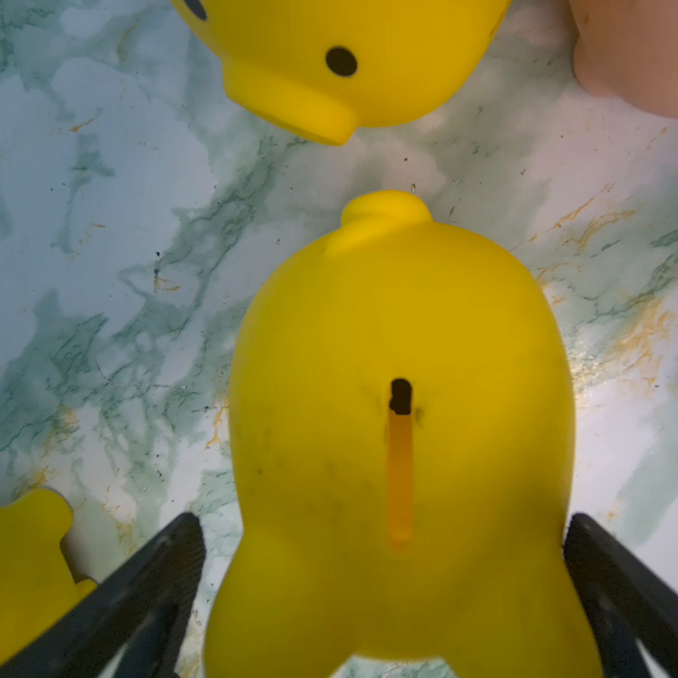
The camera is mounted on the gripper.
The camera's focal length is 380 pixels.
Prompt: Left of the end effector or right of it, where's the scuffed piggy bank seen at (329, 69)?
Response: left

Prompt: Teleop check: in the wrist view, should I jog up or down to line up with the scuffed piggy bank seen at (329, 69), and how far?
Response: up: 10 cm

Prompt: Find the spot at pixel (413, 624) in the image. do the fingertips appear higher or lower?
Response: higher

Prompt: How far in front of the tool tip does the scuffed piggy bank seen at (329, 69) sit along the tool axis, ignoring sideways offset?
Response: 4 cm

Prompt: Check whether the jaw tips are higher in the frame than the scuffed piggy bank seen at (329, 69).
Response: no

